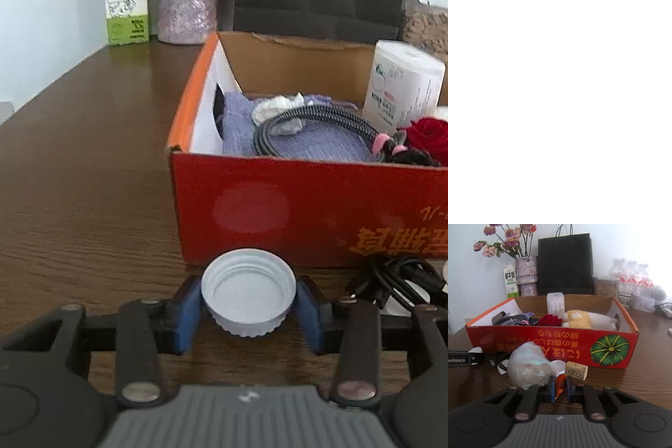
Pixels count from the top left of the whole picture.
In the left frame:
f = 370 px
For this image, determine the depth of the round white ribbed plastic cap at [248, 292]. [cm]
14.2 cm
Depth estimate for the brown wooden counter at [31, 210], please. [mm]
229 mm
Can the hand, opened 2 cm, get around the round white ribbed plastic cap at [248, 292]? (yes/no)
no
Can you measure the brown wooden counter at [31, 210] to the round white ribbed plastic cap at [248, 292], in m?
0.179 m
